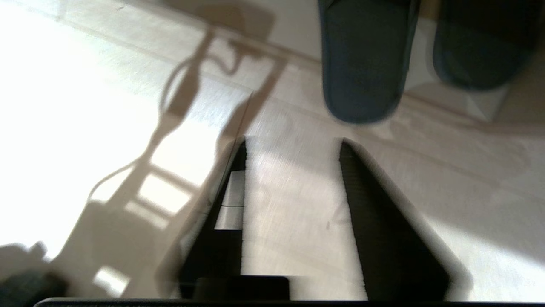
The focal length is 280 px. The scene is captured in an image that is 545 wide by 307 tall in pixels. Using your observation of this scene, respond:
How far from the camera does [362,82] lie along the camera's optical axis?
261mm

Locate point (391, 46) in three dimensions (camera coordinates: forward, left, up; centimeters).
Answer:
(25.2, -11.0, 10.1)

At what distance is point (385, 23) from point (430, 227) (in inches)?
10.29

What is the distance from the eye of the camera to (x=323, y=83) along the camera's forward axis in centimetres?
27.2

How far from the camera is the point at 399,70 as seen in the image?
0.831 feet

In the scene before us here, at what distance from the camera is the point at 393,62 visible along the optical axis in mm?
254

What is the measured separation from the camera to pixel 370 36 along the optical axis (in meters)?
0.255

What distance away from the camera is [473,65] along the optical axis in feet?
0.807

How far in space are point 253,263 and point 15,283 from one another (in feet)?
1.320

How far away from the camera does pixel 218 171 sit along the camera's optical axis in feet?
1.265

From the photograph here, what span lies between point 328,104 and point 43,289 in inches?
20.26

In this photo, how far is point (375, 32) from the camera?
9.97 inches

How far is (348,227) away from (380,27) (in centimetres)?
24.6

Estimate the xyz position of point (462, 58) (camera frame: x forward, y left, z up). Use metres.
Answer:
(0.247, -0.173, 0.089)

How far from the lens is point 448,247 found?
357 millimetres

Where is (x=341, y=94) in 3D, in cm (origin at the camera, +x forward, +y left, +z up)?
(26.7, -6.7, 5.9)
